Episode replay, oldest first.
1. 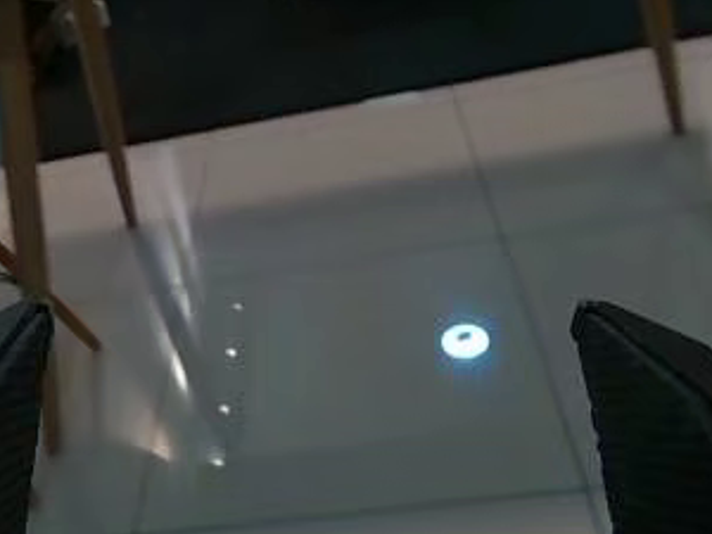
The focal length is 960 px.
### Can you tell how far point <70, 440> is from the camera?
Its depth is about 1.35 meters.

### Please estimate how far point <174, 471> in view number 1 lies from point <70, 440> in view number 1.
It comes to 0.18 meters.

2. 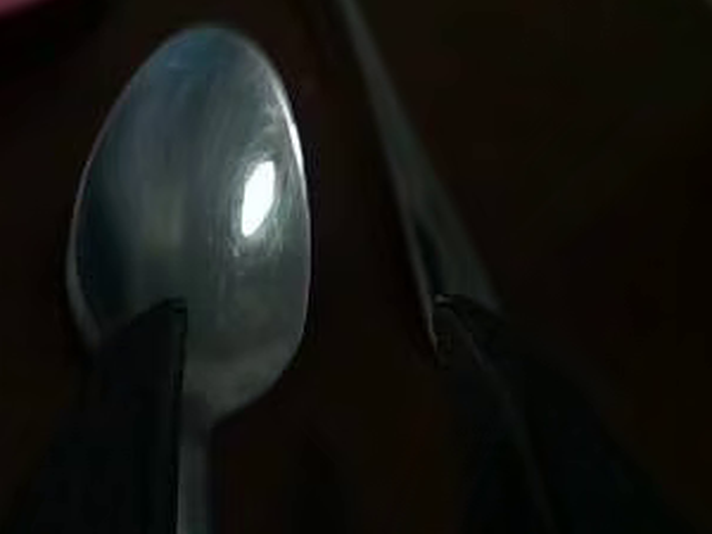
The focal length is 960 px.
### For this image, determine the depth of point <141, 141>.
Around 0.13 meters.

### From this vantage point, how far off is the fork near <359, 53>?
It's about 0.21 meters away.

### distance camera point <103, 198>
That's 0.13 meters.

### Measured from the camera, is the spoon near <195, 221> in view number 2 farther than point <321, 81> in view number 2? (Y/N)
N.

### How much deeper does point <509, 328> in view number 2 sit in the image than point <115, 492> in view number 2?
Around 0.03 meters deeper.

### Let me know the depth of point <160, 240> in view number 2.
Roughly 0.13 meters.

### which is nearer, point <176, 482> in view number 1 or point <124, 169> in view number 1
point <176, 482> in view number 1

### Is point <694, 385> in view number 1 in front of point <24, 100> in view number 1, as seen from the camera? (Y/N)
Y.

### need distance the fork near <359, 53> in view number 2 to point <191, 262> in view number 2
It comes to 0.10 meters.

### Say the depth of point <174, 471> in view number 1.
Close to 1.27 meters.

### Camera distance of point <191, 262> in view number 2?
It's about 0.13 meters away.

